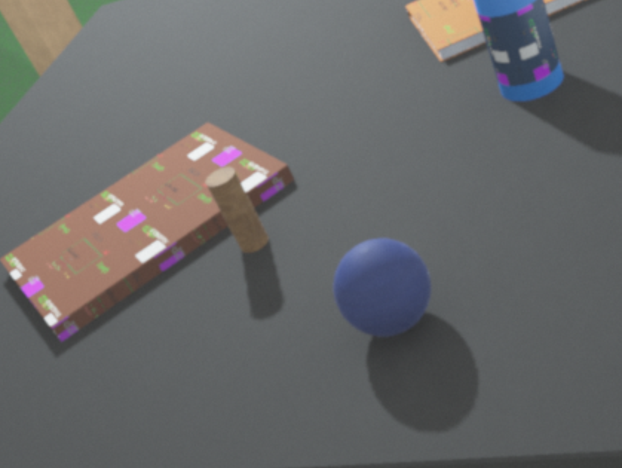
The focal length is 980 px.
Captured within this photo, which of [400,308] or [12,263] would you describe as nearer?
[400,308]

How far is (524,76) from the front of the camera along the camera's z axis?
79.7 cm

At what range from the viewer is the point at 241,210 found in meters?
0.765

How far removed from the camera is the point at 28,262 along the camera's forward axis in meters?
0.884

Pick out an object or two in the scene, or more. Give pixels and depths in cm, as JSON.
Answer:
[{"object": "cylinder", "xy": [236, 210], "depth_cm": 76.3}, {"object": "bottle", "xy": [514, 18], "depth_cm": 76.9}, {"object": "ball", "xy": [382, 287], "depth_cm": 60.0}]

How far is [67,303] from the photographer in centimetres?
79.9

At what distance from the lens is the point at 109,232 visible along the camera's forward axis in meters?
0.870

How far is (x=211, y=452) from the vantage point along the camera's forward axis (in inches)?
24.28

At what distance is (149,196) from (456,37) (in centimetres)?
32.1

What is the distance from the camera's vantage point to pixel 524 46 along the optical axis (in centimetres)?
78.2

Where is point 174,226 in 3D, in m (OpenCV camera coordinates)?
(-0.116, -0.006, 0.834)

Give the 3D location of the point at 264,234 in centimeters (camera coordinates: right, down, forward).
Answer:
(-3.7, 0.0, 78.7)

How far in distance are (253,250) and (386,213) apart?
0.368 ft

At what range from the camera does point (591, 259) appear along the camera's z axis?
62.5 cm

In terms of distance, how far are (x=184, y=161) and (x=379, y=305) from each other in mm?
379

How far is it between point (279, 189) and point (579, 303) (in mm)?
326
